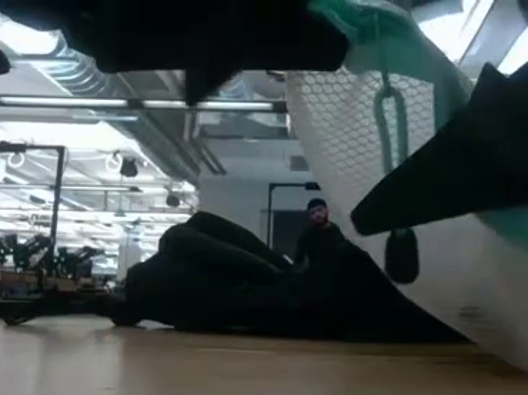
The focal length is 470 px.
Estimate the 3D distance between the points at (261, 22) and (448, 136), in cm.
8.3
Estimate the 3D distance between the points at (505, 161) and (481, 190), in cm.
1.1
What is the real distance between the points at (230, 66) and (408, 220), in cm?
7.6
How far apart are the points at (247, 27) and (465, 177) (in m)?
0.080
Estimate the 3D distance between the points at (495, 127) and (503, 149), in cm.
1.0
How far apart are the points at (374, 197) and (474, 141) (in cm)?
3.7
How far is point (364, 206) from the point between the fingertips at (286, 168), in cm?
3.4
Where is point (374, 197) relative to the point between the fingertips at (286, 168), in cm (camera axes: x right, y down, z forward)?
3.0, 0.6, 1.9
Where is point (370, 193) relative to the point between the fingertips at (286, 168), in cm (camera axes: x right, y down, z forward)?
2.8, 0.5, 2.1
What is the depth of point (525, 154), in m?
0.138
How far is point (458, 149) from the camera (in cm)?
15.4
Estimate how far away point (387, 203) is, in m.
0.158
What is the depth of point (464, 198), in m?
0.143
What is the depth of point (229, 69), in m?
0.109
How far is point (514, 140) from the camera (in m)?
0.143
